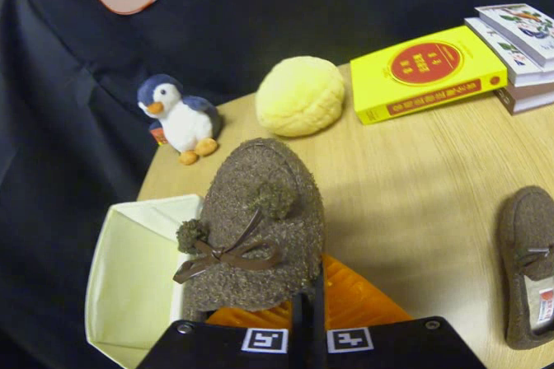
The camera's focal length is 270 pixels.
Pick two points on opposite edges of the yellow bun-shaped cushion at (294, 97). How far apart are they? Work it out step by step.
Actual size ≈ 16.4 cm
Opposite edges: (254, 101), (346, 92)
Apparent size = √((346 - 254)² + (101 - 92)²) = 92 px
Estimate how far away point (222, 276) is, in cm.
10.0
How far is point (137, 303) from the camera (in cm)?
26.3
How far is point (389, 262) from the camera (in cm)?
30.0
